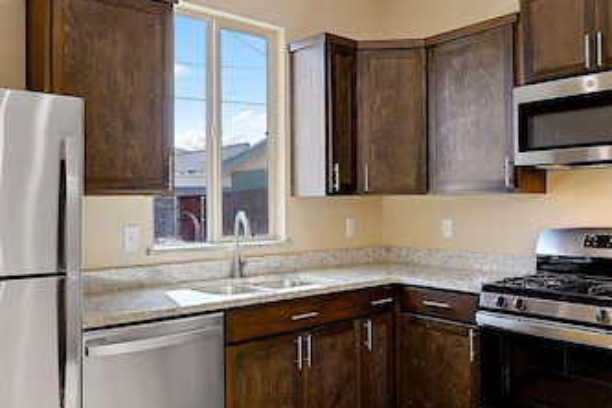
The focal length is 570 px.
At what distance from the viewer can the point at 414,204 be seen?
407cm

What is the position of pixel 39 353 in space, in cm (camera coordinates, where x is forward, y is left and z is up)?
(185, 89, -50)

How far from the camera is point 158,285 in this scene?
9.73 feet

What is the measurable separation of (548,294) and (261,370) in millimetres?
1365

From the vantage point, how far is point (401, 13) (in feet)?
13.7

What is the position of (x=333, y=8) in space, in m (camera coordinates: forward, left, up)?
(3.94, -0.19, 1.36)

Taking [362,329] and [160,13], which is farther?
[362,329]

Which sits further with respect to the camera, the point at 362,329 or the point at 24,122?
the point at 362,329

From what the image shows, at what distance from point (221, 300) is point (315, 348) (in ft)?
2.15

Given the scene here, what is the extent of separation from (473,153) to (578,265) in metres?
0.82

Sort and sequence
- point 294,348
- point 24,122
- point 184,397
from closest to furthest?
point 24,122 < point 184,397 < point 294,348

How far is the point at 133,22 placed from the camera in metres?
2.53

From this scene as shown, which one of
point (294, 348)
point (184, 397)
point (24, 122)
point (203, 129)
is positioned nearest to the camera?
point (24, 122)

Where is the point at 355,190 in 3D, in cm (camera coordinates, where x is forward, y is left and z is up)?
(362, -31, 9)

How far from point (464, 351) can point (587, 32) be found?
171cm

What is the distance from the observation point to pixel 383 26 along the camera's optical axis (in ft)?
14.0

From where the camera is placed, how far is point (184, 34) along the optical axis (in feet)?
10.7

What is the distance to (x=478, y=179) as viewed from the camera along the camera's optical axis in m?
3.30

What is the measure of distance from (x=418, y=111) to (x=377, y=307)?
1.25 m

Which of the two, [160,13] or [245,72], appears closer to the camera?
[160,13]

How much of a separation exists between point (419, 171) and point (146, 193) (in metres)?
1.75

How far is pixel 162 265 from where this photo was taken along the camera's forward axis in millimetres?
3016

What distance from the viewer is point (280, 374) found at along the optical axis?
2769 millimetres
